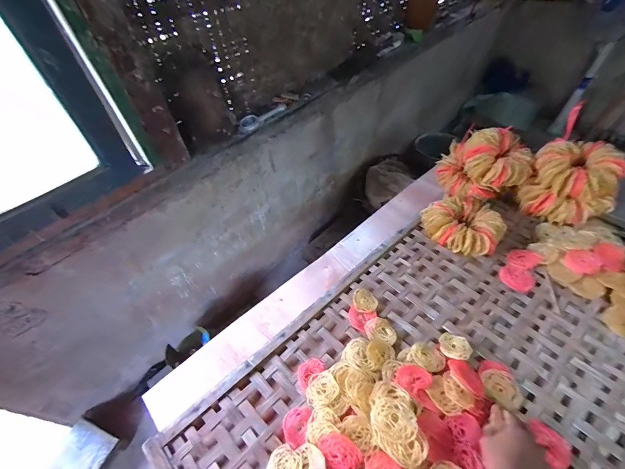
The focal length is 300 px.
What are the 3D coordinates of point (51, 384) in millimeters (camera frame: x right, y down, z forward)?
(-838, 479, 970)

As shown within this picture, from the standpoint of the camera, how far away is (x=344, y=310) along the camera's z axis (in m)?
0.721

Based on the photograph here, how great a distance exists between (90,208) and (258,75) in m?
0.694

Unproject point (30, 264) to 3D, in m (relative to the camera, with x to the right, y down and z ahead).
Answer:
(-0.724, 0.076, 0.767)

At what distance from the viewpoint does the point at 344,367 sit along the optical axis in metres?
0.623

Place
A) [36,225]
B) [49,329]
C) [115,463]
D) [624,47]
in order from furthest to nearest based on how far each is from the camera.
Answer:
[624,47]
[115,463]
[49,329]
[36,225]

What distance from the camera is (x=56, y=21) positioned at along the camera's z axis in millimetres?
568

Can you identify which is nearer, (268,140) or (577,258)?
(577,258)

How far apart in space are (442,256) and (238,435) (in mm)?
617

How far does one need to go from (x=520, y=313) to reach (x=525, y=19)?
2.124 meters

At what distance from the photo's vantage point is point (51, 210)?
2.491ft

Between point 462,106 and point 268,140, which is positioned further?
point 462,106

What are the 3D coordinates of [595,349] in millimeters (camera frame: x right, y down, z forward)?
(585, 236, 643)

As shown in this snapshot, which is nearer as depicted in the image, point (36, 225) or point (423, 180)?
point (36, 225)

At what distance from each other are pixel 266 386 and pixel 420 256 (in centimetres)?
48.7

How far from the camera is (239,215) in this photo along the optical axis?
1215 mm

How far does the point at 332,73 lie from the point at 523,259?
1.074m

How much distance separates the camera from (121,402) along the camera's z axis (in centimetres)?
117.7

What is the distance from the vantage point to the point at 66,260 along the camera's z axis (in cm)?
81.9

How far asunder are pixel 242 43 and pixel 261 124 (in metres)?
0.255

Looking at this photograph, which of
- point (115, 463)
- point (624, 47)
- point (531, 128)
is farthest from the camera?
point (531, 128)

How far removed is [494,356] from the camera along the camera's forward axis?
25.41 inches

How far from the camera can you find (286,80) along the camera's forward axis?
1205 millimetres
